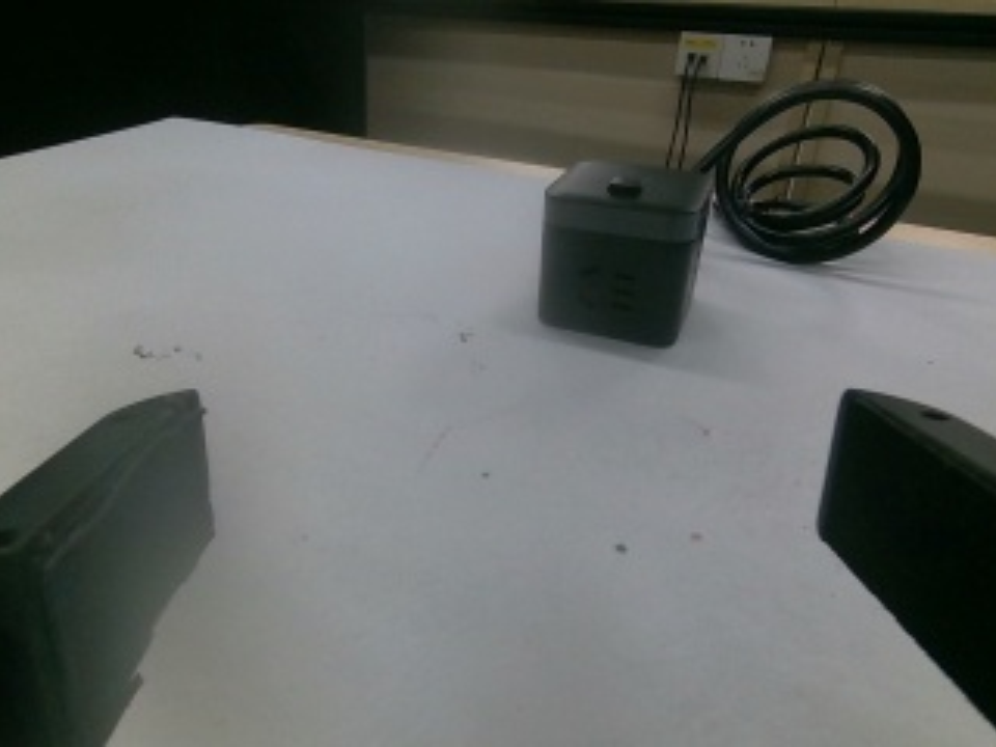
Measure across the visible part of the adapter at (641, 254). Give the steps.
Actual size ≈ 5.8 cm
Edges: (543, 243), (694, 261)
Size in the image = √((694 - 543)² + (261 - 243)²) = 152 px
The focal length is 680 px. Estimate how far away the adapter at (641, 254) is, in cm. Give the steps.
Distance from the camera = focal length · actual size / size in the image = 680 · 5.8 / 152 = 25.9 cm
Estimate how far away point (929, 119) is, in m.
1.23
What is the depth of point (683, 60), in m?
1.36
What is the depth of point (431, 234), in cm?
38.3
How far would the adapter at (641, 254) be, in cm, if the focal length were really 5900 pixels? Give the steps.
Distance from the camera = focal length · actual size / size in the image = 5900 · 5.8 / 152 = 225.1 cm
